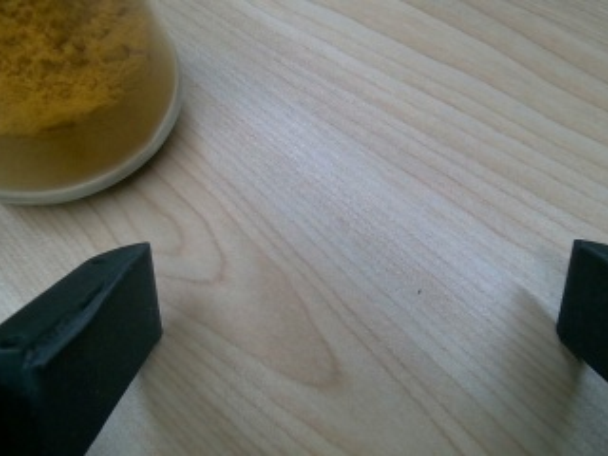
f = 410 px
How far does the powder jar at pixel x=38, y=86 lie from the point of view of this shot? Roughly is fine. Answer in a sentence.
The z-distance from the camera to the powder jar at pixel x=38, y=86 is 9 centimetres.
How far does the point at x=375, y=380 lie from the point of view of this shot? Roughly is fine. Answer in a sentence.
The z-distance from the camera to the point at x=375, y=380 is 10 centimetres.
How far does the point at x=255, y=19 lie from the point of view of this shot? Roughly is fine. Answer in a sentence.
The z-distance from the camera to the point at x=255, y=19 is 15 centimetres.
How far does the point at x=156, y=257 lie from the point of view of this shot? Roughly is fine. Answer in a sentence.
The z-distance from the camera to the point at x=156, y=257 is 11 centimetres.
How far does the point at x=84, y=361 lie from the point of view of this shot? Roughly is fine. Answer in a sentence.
The z-distance from the camera to the point at x=84, y=361 is 6 centimetres.
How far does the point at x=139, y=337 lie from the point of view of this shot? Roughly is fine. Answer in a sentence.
The z-distance from the camera to the point at x=139, y=337 is 8 centimetres.
